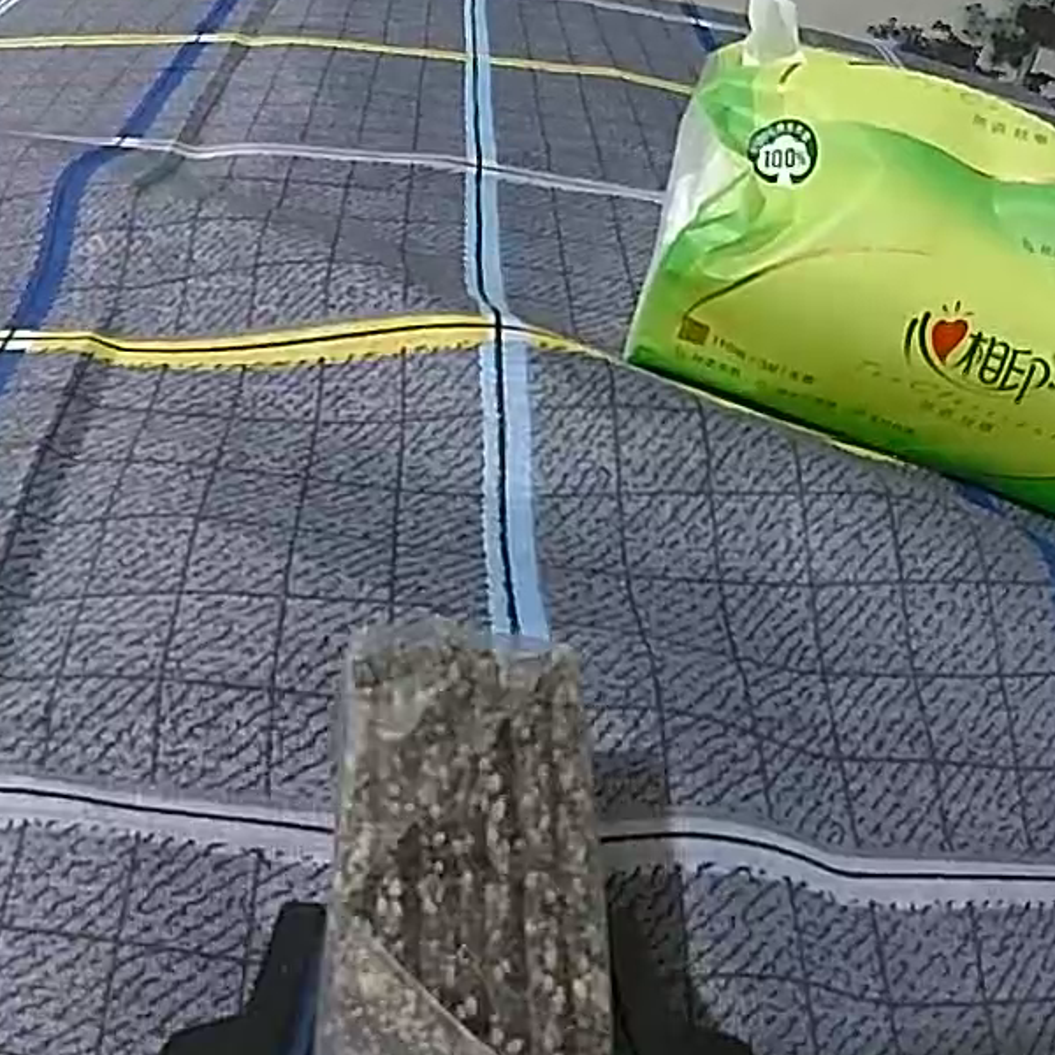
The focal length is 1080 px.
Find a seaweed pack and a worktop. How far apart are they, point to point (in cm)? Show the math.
Seaweed pack: at (470, 848), depth ≈ 10.5 cm
Worktop: at (822, 672), depth ≈ 17.0 cm
Difference in the image plane ≈ 6.1 cm
Depth difference = 17.0 - 10.5 = 6.5 cm
Total distance = √(difference in the image plane² + depth difference²) = √(6.1² + 6.5²) = 8.9 cm
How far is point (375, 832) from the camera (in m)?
0.106
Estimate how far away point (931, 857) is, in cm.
14.7
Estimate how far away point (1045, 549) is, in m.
0.188
